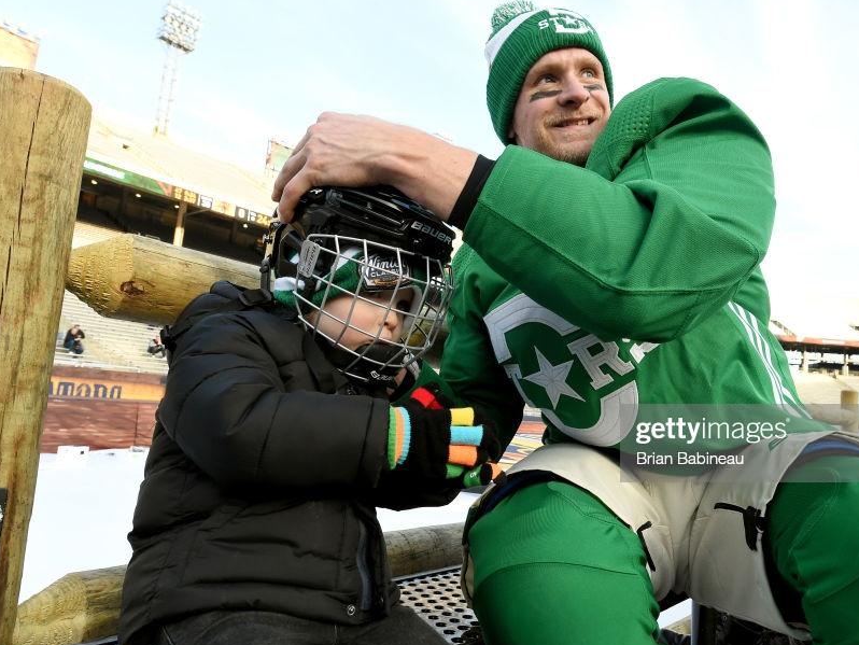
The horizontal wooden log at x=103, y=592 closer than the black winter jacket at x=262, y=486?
no
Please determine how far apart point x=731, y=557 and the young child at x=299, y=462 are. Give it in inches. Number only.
24.4
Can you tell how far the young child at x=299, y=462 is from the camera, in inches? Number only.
38.4
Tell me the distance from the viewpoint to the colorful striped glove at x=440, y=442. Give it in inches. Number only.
41.2
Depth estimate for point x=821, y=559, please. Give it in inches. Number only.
36.0
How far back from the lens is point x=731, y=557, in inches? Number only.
41.2
